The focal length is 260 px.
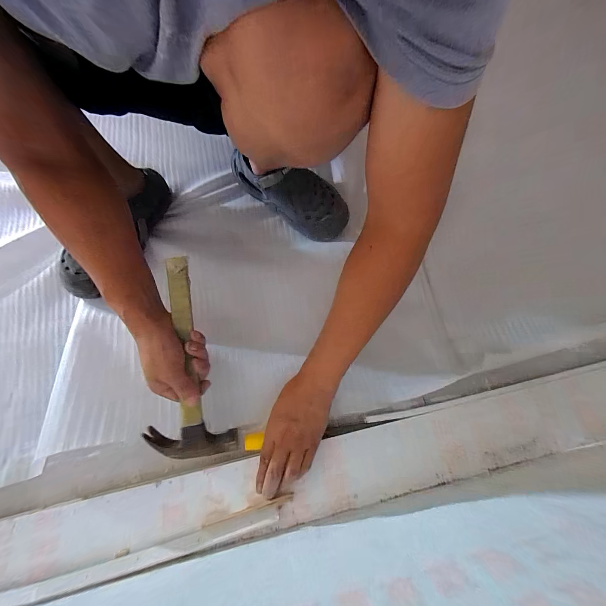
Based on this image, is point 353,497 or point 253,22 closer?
point 253,22

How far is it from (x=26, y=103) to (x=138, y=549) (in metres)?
0.555

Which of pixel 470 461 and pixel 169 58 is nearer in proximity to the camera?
pixel 169 58

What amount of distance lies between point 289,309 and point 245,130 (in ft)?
1.081

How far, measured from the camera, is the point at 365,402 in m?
0.431

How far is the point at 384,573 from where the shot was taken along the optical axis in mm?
238

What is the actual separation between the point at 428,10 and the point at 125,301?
393mm

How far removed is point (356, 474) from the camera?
0.388 m

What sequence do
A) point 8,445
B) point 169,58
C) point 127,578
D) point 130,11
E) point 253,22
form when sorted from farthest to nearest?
point 8,445 > point 127,578 > point 169,58 > point 130,11 > point 253,22

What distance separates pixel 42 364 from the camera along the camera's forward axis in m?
0.477

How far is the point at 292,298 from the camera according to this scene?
0.515 metres

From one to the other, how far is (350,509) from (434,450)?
155mm

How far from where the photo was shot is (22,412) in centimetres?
44.9

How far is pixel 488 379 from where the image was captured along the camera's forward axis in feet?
1.538

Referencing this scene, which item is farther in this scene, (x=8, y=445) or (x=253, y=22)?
(x=8, y=445)

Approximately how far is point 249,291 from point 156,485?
1.113 ft

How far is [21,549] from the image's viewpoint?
34.8 centimetres

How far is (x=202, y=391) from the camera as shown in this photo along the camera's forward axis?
38.8 centimetres

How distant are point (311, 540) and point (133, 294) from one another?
15.33 inches

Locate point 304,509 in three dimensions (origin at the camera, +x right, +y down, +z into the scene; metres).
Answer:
(0.002, 0.289, 0.367)

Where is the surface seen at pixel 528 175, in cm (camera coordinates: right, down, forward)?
(40.5, -22.8, 46.8)

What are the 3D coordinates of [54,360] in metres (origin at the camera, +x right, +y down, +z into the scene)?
(-0.455, 0.105, 0.478)

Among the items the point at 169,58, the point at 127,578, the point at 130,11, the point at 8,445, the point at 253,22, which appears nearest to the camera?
the point at 253,22
